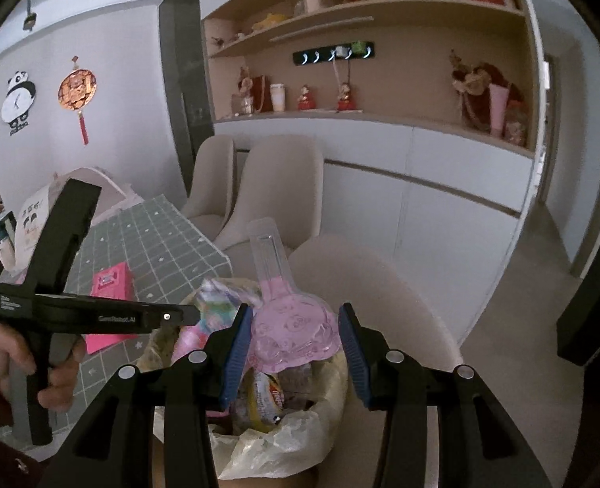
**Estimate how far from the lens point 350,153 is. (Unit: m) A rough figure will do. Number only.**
0.88

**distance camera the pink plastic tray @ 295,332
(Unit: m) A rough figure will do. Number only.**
0.12

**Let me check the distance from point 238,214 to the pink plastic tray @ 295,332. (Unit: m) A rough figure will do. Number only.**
0.99

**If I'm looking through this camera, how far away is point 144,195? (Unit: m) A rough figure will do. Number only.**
1.96

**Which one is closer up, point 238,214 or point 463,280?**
point 463,280

